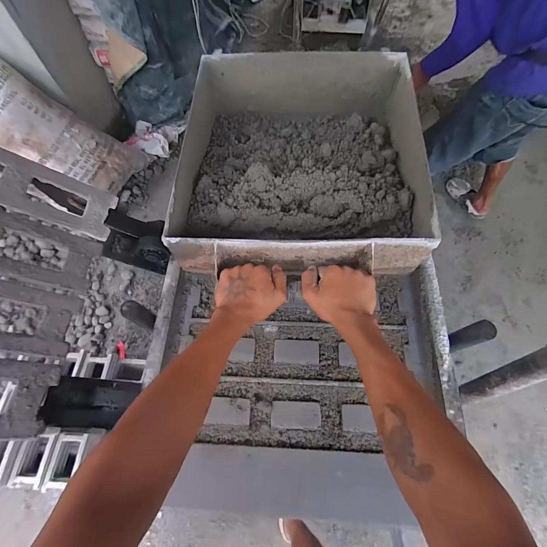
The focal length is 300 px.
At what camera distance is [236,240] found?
49.6 centimetres

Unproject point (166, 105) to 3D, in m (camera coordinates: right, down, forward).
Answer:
(-0.734, -1.156, 2.072)

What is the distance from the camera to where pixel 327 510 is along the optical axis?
3.830ft

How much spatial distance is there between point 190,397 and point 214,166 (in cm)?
49.8

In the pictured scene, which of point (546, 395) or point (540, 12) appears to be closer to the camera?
point (540, 12)

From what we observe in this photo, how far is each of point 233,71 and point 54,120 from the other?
1231mm

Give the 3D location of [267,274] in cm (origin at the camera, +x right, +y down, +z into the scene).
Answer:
(-1.0, 0.2, 47.8)

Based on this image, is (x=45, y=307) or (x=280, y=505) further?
(x=280, y=505)

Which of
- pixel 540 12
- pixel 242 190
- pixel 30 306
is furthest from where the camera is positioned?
pixel 540 12

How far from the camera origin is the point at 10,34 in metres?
1.44

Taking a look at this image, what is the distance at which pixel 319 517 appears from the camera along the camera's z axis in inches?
45.74

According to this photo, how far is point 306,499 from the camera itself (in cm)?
119.8

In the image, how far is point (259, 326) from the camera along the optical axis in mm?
561

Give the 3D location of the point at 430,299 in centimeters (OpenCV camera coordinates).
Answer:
(28.3, 4.7, 54.6)

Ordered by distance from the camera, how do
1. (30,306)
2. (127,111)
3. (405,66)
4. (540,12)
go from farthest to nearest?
(127,111)
(540,12)
(405,66)
(30,306)

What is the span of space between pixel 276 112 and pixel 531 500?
5.488ft

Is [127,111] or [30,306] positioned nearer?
[30,306]

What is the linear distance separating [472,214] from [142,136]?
2035 mm

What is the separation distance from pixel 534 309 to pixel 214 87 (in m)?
1.67

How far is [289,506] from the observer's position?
3.911ft

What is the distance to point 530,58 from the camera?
2.757 ft

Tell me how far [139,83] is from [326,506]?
2.52 m

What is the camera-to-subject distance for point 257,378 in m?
0.53
